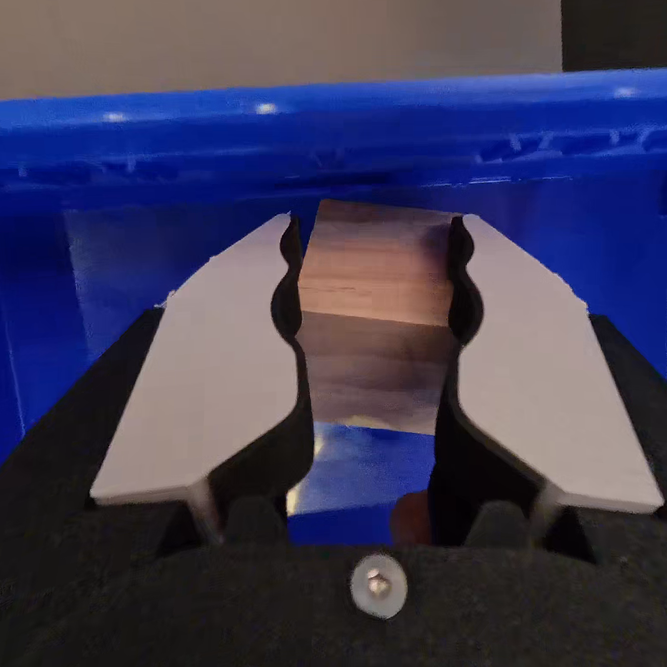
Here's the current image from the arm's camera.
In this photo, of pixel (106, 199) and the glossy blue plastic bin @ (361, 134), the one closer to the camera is the glossy blue plastic bin @ (361, 134).
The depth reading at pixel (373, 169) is 13 cm.
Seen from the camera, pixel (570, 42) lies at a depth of 16 cm.
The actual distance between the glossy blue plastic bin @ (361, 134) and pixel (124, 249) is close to 13 cm.
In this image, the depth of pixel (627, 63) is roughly 16 cm.
